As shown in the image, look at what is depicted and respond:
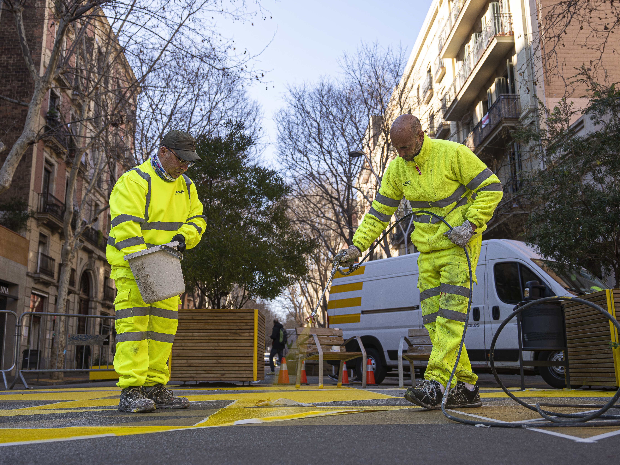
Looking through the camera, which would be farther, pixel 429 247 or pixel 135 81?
pixel 135 81

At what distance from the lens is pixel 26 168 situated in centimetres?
2629

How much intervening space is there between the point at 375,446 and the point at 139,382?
2.48 meters

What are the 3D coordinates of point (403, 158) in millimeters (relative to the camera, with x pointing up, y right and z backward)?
(558, 708, -4690)

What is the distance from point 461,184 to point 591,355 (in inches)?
173

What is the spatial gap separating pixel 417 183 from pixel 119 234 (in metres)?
2.23

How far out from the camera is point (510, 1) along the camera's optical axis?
81.3 feet

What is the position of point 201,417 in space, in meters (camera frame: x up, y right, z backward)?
(-1.12, -0.65, -3.72)

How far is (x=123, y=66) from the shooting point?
17788 millimetres

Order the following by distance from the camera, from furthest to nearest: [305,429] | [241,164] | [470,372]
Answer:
[241,164], [470,372], [305,429]

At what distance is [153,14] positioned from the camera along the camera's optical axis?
12.1 m

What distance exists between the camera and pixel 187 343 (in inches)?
415

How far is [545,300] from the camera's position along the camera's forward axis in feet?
12.0

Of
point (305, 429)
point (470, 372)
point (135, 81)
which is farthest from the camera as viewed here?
point (135, 81)

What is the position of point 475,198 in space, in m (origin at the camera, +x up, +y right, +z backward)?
(0.25, 1.21, -4.54)

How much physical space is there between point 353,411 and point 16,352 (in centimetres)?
813

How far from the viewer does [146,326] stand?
4585 mm

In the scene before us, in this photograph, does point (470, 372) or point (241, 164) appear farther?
point (241, 164)

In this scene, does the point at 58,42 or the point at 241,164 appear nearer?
the point at 58,42

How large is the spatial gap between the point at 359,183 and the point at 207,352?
17668mm

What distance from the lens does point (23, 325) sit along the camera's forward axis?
34.7 feet

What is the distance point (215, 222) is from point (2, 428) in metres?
15.9

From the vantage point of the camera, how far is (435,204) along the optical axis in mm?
4595
